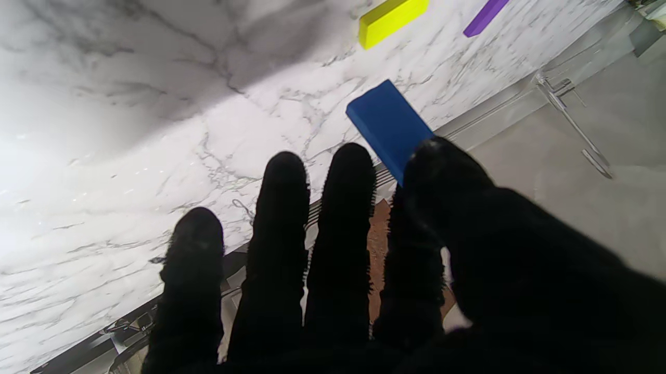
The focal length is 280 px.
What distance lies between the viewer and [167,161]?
0.533 feet

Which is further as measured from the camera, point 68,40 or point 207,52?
point 207,52

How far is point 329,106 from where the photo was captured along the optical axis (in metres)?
0.22

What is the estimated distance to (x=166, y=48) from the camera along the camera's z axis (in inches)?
4.02

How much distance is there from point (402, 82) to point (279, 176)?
0.21m

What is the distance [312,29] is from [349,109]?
0.184 ft

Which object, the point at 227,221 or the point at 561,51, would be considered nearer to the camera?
the point at 227,221

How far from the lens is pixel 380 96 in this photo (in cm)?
11.0

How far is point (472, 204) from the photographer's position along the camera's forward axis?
0.206ft

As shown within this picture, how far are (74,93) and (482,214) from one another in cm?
13.1

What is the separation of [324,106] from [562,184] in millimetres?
700

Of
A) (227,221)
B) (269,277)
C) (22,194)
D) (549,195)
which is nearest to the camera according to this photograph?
(269,277)

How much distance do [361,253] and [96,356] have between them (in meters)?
0.63

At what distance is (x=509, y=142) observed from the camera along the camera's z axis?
67.4 centimetres

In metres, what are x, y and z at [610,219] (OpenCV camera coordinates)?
(0.644, 0.064, 0.632)

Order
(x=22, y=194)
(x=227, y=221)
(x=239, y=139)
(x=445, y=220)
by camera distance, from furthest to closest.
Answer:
(x=227, y=221) > (x=239, y=139) > (x=22, y=194) > (x=445, y=220)

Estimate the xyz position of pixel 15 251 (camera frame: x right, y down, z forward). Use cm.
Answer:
(-16.8, 3.3, 15.1)

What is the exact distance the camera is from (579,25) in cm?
53.8

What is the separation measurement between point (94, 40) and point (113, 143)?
53mm

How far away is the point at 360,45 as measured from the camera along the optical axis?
0.17 meters

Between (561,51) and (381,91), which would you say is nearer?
(381,91)

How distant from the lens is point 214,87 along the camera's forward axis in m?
0.13

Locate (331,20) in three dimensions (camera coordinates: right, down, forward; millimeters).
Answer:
(3, -85, 140)
